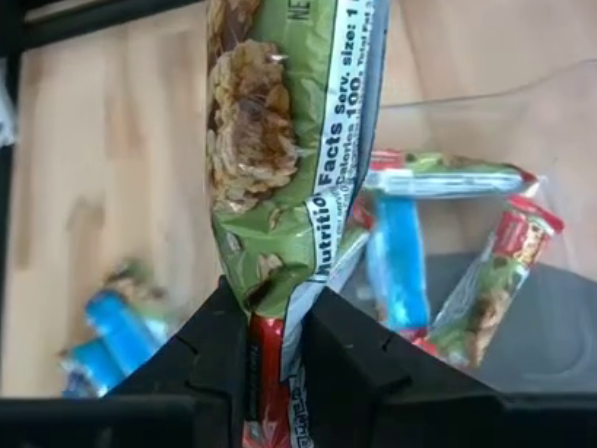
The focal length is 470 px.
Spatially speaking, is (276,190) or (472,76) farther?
(472,76)

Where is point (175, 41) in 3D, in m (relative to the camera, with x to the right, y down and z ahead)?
(-0.117, -0.175, 0.440)

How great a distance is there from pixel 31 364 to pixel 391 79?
37.3 cm

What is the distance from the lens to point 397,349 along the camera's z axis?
7.3 centimetres

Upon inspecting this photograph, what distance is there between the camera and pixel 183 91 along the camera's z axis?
422 mm

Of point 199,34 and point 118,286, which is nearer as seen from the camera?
point 118,286

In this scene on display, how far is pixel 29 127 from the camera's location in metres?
0.433

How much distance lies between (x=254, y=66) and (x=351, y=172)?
2.4cm

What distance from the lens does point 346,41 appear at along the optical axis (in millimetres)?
75

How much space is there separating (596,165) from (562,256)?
0.234 ft

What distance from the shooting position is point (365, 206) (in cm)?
33.9

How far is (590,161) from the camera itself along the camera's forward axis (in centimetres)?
35.9

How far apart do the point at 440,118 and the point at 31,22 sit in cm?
41.2

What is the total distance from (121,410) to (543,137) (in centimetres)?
39.2

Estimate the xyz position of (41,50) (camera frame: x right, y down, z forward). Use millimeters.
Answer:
(-268, -182, 462)

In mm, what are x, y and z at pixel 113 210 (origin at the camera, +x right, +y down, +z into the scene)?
(-160, -12, 394)

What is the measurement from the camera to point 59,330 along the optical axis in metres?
0.366

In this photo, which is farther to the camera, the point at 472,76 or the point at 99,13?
the point at 99,13

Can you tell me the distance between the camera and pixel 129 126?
0.418 metres

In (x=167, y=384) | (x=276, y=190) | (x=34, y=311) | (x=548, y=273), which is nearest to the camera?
(x=167, y=384)

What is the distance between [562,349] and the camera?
0.322 m

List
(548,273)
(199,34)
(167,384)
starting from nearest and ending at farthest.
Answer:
(167,384), (548,273), (199,34)

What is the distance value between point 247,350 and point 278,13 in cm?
5.6
